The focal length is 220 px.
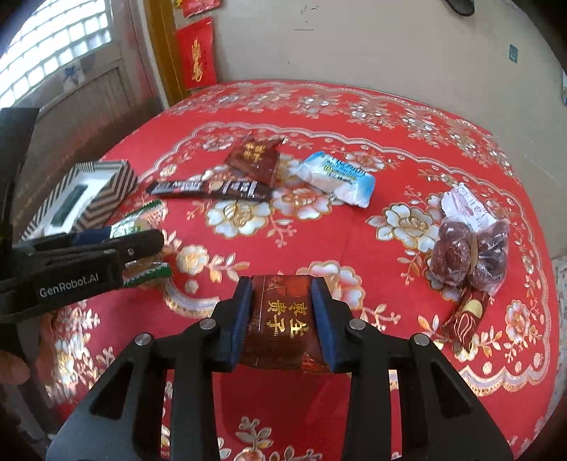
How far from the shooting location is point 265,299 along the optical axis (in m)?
0.11

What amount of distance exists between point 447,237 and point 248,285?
5.68 inches

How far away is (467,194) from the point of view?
170 millimetres

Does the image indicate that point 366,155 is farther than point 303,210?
Yes

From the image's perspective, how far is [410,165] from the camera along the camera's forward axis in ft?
0.76

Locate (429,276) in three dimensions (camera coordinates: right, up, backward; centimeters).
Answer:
(11.9, -3.6, -14.3)

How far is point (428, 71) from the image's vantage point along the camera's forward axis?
326mm

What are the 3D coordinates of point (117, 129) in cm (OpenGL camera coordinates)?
(-53.2, 33.3, -50.3)

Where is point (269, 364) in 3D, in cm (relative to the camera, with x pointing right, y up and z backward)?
(-0.5, -6.3, -9.0)

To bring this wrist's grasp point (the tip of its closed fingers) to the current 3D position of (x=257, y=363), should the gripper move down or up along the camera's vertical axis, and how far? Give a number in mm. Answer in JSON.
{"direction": "down", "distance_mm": 26}

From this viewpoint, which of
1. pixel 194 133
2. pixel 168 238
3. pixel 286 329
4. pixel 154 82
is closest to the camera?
pixel 286 329

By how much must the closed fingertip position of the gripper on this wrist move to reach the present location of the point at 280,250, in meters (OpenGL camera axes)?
(-0.002, 0.022, -0.042)

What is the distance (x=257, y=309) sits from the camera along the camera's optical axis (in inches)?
3.98

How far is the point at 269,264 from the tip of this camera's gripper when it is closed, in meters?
0.04

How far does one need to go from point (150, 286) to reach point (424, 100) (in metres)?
0.65

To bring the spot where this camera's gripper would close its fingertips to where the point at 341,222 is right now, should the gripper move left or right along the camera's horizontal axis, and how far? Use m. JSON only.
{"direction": "right", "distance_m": 0.051}

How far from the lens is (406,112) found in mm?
344

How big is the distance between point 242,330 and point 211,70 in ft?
2.41

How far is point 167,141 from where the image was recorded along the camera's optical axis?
0.32m

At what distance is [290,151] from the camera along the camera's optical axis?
0.26 m

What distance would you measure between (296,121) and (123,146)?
14.23 inches

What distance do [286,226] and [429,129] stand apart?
0.34 metres

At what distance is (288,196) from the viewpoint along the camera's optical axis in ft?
0.68

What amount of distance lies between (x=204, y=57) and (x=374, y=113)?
1.853 ft

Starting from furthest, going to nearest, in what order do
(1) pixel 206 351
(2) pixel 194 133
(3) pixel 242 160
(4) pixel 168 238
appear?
(2) pixel 194 133 → (3) pixel 242 160 → (4) pixel 168 238 → (1) pixel 206 351

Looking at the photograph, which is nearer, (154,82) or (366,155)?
(366,155)

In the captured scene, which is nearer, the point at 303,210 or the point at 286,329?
the point at 286,329
